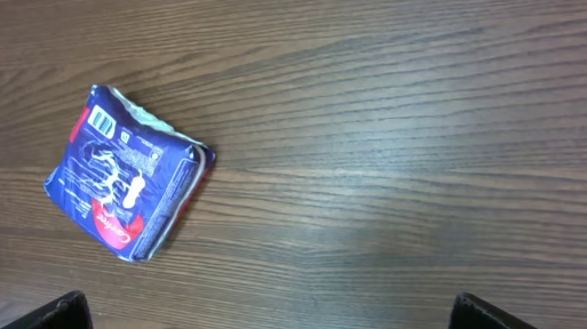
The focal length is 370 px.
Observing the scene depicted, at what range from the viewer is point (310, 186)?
0.348 meters

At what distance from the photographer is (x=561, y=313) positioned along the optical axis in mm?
299

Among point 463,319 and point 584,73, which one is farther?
point 584,73

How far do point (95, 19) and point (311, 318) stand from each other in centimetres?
39.9

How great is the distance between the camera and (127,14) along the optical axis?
15.90 inches

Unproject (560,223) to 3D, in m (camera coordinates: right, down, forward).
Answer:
(0.209, 0.047, 0.304)

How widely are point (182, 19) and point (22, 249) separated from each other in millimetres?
332

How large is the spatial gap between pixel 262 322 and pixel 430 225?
179 millimetres

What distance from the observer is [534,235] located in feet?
1.006

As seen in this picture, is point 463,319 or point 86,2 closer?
point 463,319

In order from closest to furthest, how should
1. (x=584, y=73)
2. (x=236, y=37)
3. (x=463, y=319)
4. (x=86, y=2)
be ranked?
(x=463, y=319) < (x=584, y=73) < (x=236, y=37) < (x=86, y=2)

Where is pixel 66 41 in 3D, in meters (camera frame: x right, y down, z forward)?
(-0.266, -0.145, 0.420)

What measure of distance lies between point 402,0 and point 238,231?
260mm

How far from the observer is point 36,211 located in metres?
0.417

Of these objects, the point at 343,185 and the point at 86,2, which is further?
the point at 86,2

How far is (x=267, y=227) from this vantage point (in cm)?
35.5

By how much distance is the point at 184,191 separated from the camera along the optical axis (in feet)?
1.082

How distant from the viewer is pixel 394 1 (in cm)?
34.2

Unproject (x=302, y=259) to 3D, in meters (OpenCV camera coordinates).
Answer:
(0.008, 0.089, 0.345)

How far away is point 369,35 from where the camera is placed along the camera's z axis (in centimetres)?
34.5

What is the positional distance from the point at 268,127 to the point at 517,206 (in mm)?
223

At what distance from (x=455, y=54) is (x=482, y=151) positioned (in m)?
0.086

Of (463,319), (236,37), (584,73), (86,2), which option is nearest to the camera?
(463,319)
